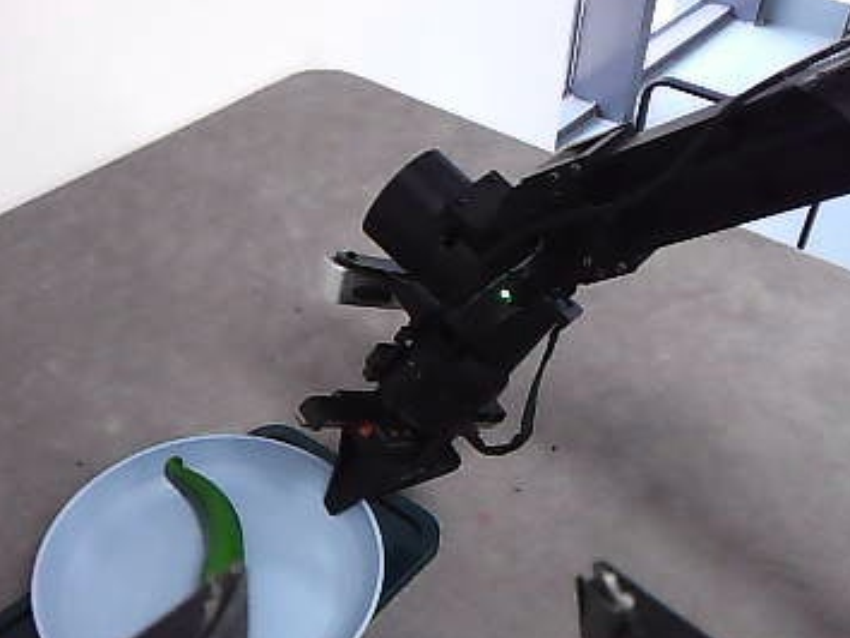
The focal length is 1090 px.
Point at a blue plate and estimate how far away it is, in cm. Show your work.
Location: (121, 555)
Endpoints: (46, 532), (375, 601)
Size in the image = sqrt((375 - 46)**2 + (601 - 532)**2) = 336 px
Actual size ~ 20.8 cm
Distance = focal length * actual size / size in the image = 1090 * 20.8 / 336 = 67.5 cm
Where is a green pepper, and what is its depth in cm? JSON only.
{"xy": [217, 514], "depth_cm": 70.2}
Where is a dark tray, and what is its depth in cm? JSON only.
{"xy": [409, 531], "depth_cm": 70.6}
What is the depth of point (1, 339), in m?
0.836
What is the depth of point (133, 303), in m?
0.879
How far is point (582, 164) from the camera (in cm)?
51.4
